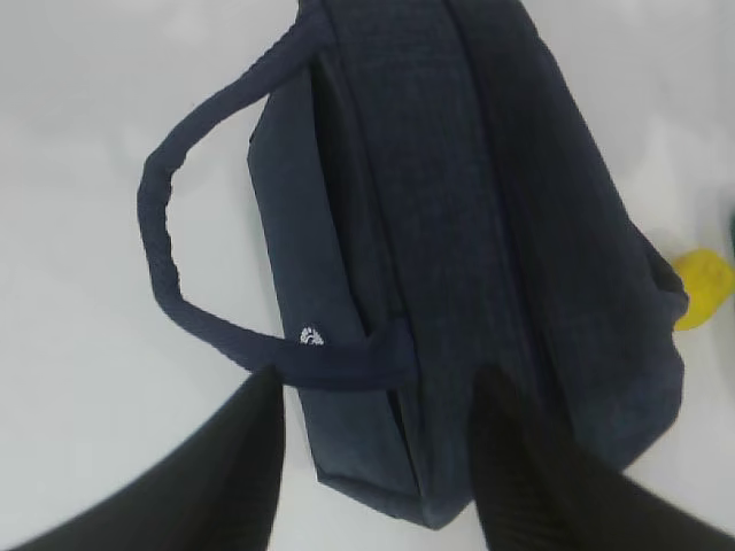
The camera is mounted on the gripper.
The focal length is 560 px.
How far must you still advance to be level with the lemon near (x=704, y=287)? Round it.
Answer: The lemon near (x=704, y=287) lies ahead of the gripper tips, along the gripper axis, by 27 cm.
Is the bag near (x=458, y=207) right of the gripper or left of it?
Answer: To grasp the bag near (x=458, y=207), the jaws have to slide right.
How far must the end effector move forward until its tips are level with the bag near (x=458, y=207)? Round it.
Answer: Ignoring sideways offset, the bag near (x=458, y=207) is ahead of the fingertips along the gripper's pointing direction by 8 cm.
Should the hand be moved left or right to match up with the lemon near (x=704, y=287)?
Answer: To center on the lemon near (x=704, y=287), the arm must translate right.
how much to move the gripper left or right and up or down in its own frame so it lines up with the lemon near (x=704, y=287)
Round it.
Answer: The in-plane displacement from the gripper axis to the lemon near (x=704, y=287) amounts to 23 cm right and 9 cm down.
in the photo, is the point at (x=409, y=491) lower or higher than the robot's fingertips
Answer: The point at (x=409, y=491) is lower in the photo.
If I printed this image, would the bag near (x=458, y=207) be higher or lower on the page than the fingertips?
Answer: The bag near (x=458, y=207) is higher in the image.
